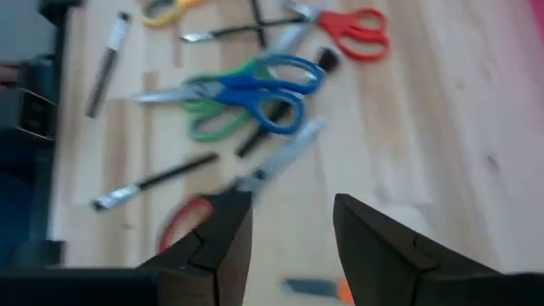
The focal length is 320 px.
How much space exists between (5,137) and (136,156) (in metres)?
0.129

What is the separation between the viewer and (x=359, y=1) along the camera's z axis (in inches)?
13.19

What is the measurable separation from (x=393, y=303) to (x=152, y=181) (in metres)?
0.275

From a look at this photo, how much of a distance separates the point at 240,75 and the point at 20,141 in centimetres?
23.3

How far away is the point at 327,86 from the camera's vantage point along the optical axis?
1.025 feet

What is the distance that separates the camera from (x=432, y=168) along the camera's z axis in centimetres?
28.1

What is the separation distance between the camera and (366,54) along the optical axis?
0.316 meters

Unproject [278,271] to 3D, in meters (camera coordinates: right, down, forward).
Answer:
(0.006, 0.102, 0.272)

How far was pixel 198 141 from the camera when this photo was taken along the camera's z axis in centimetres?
31.0

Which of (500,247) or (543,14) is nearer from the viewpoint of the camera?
(500,247)

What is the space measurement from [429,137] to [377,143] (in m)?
0.046

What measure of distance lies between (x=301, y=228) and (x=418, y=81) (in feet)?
0.588

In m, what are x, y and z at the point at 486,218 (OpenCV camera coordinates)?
(0.179, 0.054, 0.265)

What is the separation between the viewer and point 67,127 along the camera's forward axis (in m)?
0.332

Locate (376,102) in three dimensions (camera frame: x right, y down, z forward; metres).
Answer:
(0.100, -0.048, 0.303)

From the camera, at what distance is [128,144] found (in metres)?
0.319

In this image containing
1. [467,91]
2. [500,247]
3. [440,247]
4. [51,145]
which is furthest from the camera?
[51,145]

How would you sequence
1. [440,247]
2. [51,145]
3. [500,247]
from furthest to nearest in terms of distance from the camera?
[51,145] → [500,247] → [440,247]

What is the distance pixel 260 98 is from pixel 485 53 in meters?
0.220

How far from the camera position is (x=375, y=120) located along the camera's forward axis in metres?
0.298

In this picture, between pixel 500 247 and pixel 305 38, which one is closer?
pixel 500 247

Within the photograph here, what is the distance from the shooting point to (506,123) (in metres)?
0.284

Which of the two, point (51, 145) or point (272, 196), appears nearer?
point (272, 196)
